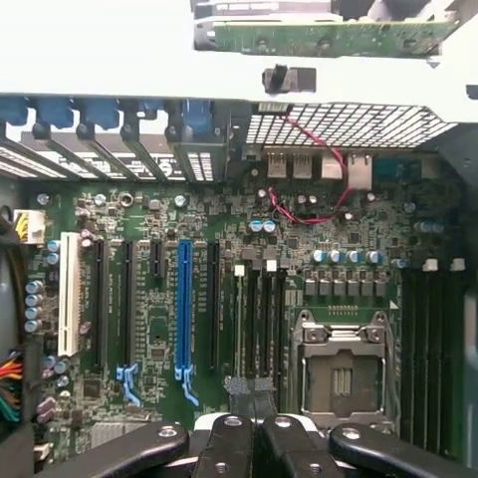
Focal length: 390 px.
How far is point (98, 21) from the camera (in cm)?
30.7
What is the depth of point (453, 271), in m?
0.288
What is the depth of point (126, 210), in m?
0.288
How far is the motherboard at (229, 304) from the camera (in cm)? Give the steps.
Real span ≈ 27.3 cm
Edges: (26, 322), (401, 290)
Span in pixels = √((401 - 26)² + (322 - 290)²) = 376 px
Depth = focal length × real span / span in pixels = 390 × 27.3 / 376 = 28.3 cm
